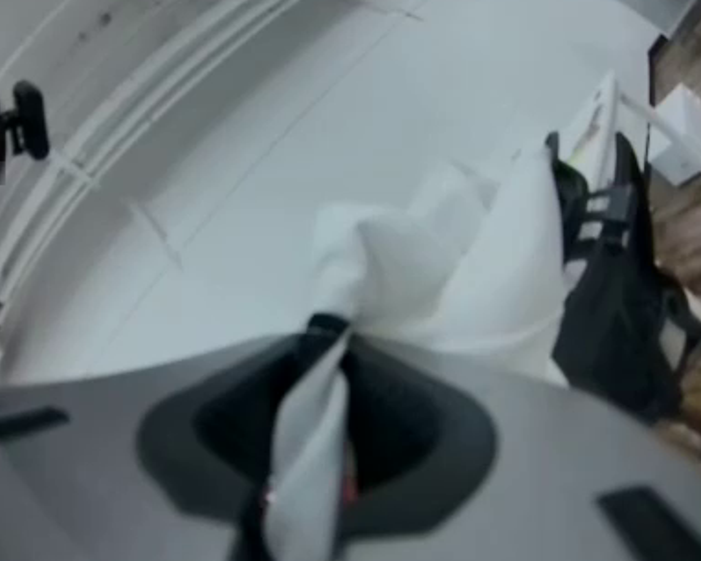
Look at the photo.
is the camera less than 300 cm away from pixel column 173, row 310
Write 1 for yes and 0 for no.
1
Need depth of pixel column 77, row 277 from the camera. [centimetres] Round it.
154 cm
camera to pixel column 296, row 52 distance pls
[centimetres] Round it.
158 cm
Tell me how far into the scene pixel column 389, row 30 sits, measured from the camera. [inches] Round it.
60 in
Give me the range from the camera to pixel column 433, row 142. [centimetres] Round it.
141 cm
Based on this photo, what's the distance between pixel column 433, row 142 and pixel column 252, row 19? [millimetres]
1425 mm
